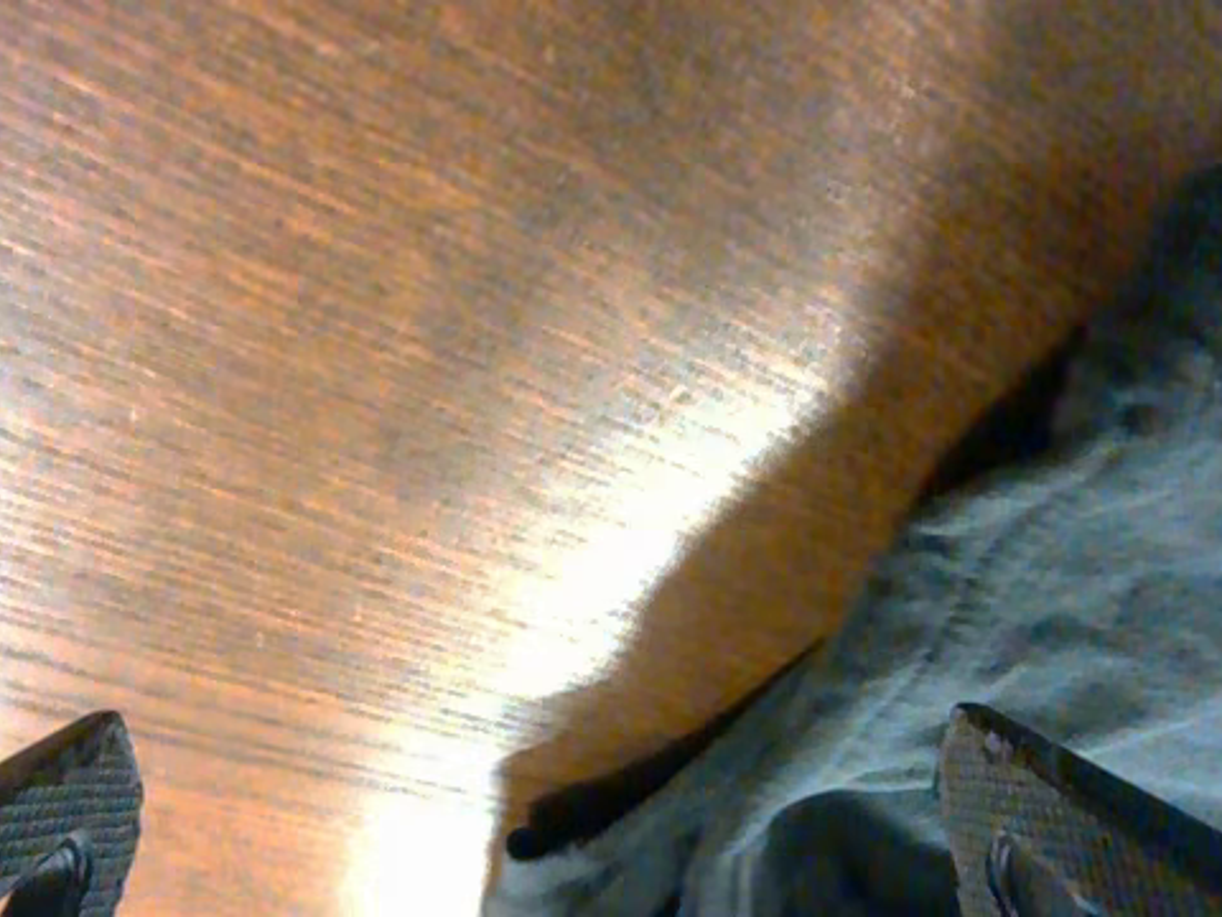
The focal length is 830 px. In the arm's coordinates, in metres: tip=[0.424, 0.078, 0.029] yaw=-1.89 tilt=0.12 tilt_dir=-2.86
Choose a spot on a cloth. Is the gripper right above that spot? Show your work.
Cloth: pixel (1111, 594)
Spot straight below the gripper: (524, 536)
Offset right in the picture ≈ 0.079 m
Offset up in the picture ≈ 0.005 m (measured parallel to the ground, though from here the point appears below the landing spot)
Picture right, in the arm's axes = (cos(yaw), sin(yaw)) = (cos(-1.89), sin(-1.89)) = (-0.314, -0.949)
Picture up, in the arm's axes = (-sin(yaw), cos(yaw)) = (0.949, -0.314)
Move = offset right · picture right + offset up · picture up = 0.079 · (-0.314, -0.949) + 0.005 · (0.949, -0.314) = (-0.020, -0.077) m
Goal = tip + move = (0.424, 0.078) + (-0.020, -0.077) = (0.404, 0.001) m
Length of the move = √((-0.020)² + (-0.077)²) = 0.080 m
Lined up (within 0.02 m)? 0.080 ≥ 0.02, so no
